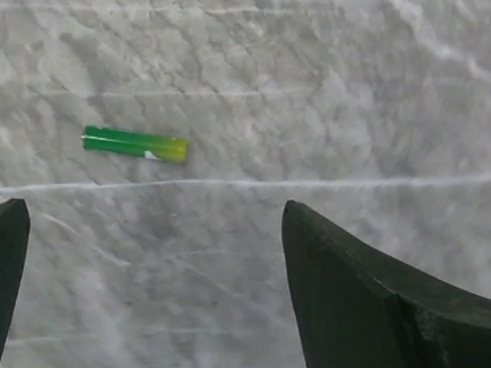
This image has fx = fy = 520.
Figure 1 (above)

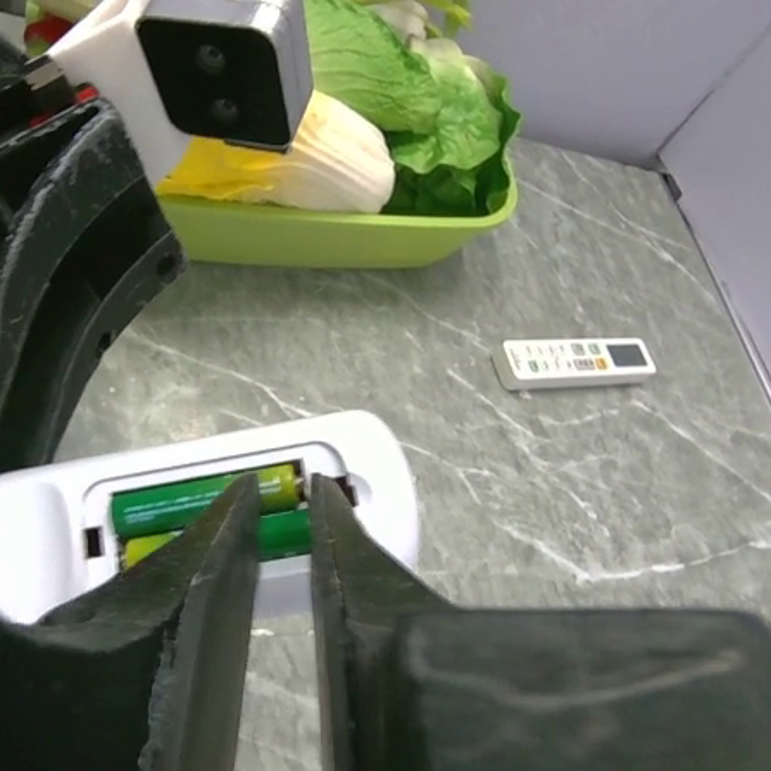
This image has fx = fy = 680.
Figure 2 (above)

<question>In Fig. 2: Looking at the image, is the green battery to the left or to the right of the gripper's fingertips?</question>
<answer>left</answer>
